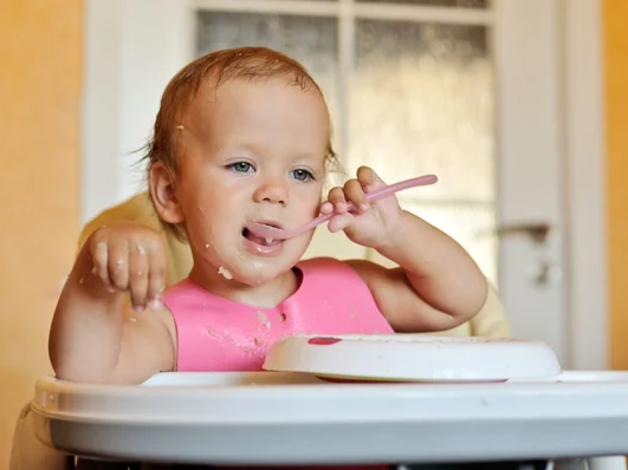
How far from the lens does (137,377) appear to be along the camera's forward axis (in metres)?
0.75

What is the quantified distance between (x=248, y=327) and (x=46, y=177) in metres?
1.15

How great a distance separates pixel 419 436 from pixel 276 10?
168 centimetres

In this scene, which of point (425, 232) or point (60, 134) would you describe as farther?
point (60, 134)

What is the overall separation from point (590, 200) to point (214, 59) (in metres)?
1.46

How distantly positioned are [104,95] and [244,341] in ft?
3.95

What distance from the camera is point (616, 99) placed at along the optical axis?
86.7 inches

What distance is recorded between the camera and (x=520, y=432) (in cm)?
54

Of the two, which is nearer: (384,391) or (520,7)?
(384,391)

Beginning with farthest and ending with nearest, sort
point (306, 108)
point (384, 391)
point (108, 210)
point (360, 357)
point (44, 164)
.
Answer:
point (44, 164), point (108, 210), point (306, 108), point (360, 357), point (384, 391)

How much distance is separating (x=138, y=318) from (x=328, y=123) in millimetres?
255

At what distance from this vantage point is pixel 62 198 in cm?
191

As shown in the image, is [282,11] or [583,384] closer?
[583,384]

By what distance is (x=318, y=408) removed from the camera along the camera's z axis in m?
0.52

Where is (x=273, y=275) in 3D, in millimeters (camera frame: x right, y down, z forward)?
(-37, 37, 860)

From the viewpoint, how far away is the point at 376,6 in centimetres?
213

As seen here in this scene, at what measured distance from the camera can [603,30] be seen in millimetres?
2207

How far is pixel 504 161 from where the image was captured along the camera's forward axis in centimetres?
216

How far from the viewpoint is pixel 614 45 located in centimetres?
221

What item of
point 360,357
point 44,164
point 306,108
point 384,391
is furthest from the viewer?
point 44,164

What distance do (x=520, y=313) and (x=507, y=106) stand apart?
0.47 m

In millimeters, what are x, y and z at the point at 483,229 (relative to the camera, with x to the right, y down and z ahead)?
(384, -12, 2147)

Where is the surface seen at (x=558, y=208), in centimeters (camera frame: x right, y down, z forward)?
(56, -6, 218)
